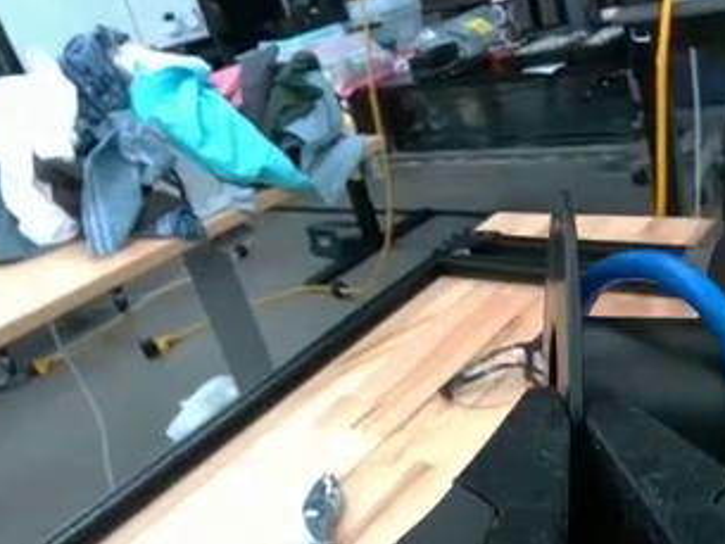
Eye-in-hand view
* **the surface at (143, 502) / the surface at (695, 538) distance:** 0.64 m.
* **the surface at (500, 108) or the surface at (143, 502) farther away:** The surface at (500, 108).
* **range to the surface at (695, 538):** 0.06 m.
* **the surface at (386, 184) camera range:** 3.57 m.
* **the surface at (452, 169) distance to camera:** 3.90 m.
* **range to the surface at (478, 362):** 0.66 m.
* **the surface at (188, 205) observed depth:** 1.46 m.
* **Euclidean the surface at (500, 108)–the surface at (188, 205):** 2.71 m.
